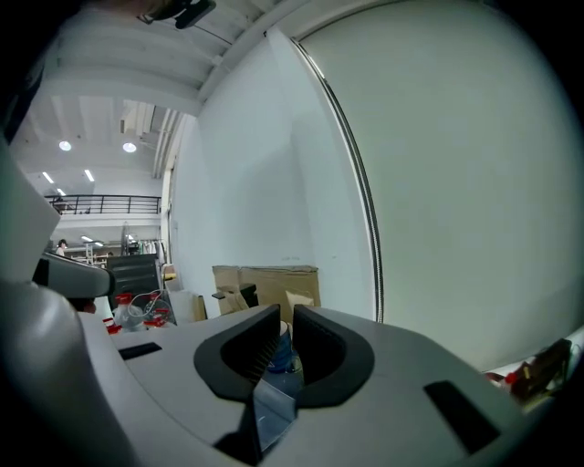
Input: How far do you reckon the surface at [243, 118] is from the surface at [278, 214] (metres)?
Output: Around 0.524 m.
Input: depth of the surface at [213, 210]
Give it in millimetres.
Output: Roughly 672 mm.
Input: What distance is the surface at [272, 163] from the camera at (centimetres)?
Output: About 40.3 cm.
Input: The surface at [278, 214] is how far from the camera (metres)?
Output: Estimated at 0.393 m.
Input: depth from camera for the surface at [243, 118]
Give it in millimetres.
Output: Estimated at 502 mm.
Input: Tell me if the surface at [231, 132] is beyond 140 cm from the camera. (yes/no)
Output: no
